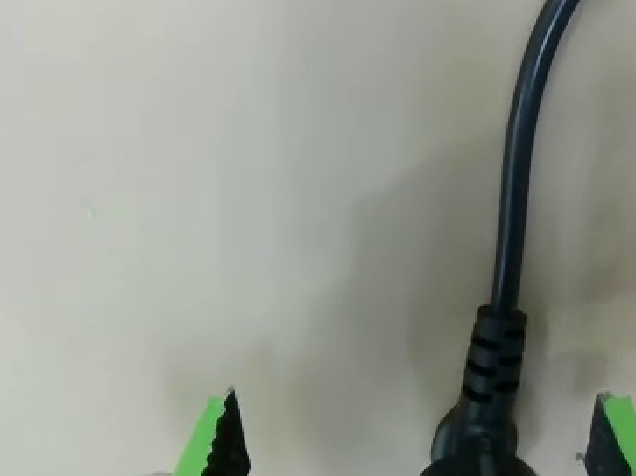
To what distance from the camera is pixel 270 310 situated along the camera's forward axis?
0.552 ft

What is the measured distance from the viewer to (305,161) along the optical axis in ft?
0.501

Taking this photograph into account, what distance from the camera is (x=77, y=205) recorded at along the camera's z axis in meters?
0.169

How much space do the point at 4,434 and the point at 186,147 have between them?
136 mm

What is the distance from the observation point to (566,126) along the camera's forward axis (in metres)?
0.138

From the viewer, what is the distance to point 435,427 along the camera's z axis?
0.172 metres

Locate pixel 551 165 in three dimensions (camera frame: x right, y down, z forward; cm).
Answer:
(5.4, -1.7, 14.1)

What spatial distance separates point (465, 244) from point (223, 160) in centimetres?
6.3

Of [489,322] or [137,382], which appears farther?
[137,382]

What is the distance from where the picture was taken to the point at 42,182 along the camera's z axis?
0.555 ft

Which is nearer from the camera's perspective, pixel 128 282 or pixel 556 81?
pixel 556 81

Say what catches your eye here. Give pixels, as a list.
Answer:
- cable [514, 177]

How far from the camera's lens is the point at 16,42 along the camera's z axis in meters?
0.157

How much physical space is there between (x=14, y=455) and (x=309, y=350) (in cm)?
13.0

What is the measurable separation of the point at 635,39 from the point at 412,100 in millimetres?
54

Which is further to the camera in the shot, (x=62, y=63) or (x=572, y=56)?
(x=62, y=63)

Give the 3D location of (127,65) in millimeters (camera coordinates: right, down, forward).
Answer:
(-49, -43, 153)

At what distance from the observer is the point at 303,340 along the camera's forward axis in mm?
170
